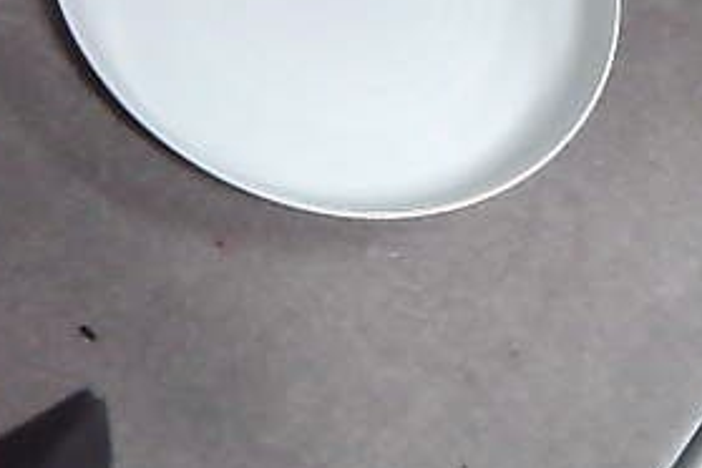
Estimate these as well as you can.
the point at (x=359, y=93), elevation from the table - 0.0 inches
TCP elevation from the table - 8.5 inches
